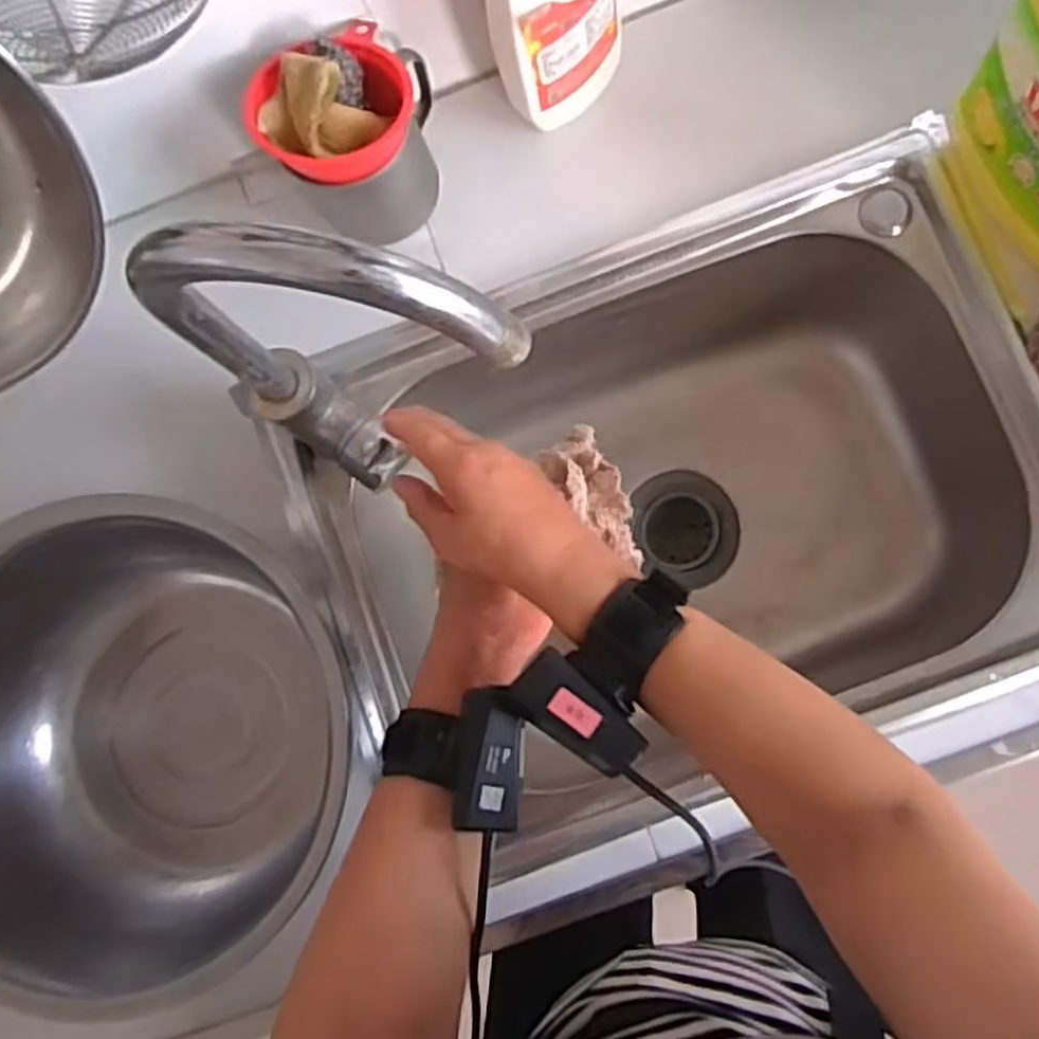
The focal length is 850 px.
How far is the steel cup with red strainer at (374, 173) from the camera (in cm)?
57.3
